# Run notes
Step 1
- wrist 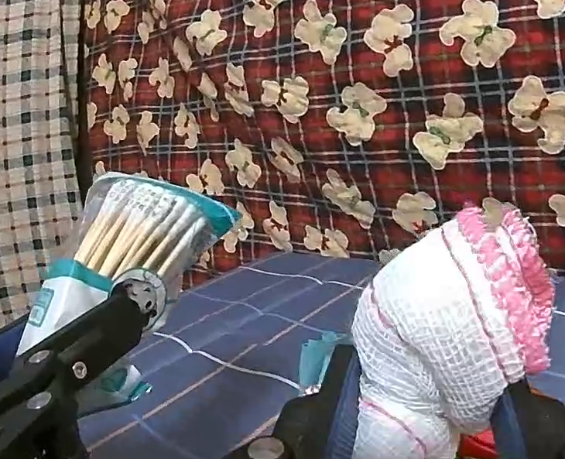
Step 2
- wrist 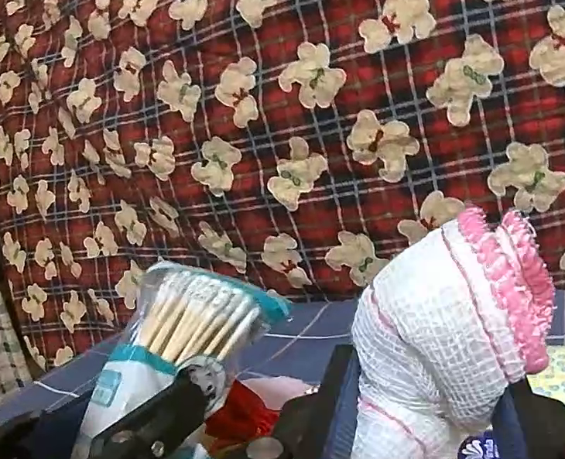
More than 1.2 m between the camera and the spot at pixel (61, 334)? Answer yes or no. no
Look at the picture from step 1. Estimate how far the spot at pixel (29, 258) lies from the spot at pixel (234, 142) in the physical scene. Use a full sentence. The 3D distance between the spot at pixel (234, 142) and the spot at pixel (29, 258) comes to 0.523 m.
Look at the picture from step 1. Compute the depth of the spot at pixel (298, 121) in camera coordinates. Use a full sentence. The spot at pixel (298, 121) has a depth from the camera of 0.572 m.
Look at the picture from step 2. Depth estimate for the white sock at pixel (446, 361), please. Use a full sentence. The distance between the lens and the white sock at pixel (446, 361) is 0.088 m.
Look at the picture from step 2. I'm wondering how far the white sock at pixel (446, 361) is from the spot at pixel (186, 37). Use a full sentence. distance from the spot at pixel (186, 37) to the white sock at pixel (446, 361) is roughly 0.545 m
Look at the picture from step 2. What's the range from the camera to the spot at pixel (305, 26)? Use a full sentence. Seen from the camera, the spot at pixel (305, 26) lies at a depth of 0.464 m.
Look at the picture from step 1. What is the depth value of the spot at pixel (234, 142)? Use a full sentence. From the lens, the spot at pixel (234, 142) is about 0.706 m away.
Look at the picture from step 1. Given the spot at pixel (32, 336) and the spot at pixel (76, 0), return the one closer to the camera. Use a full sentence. Between the spot at pixel (76, 0) and the spot at pixel (32, 336), the nearer to the camera turns out to be the spot at pixel (32, 336).
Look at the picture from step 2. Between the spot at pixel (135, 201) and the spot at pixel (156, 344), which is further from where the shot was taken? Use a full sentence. Between the spot at pixel (156, 344) and the spot at pixel (135, 201), the more distant from the lens is the spot at pixel (135, 201).
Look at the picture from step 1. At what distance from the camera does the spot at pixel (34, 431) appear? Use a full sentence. The spot at pixel (34, 431) lies at roughly 0.085 m from the camera.
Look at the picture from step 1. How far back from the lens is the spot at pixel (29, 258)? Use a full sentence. The estimated depth of the spot at pixel (29, 258) from the camera is 0.883 m.
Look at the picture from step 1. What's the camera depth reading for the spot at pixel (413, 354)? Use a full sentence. The camera sees the spot at pixel (413, 354) at a depth of 0.091 m.
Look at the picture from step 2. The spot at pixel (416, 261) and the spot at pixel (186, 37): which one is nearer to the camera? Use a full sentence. Depth-wise, of the spot at pixel (416, 261) and the spot at pixel (186, 37), the nearer is the spot at pixel (416, 261).
